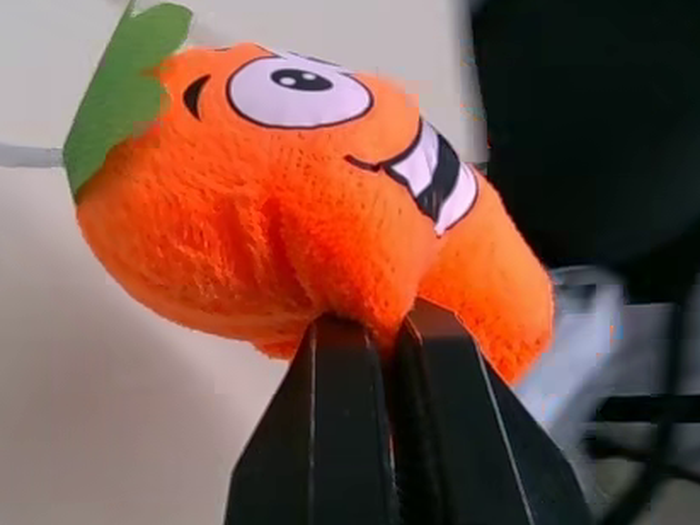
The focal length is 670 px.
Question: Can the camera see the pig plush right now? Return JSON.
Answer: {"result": false}

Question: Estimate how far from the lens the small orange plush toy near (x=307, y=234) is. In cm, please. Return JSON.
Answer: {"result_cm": 9}

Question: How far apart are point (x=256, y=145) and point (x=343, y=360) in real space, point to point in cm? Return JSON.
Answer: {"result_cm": 4}

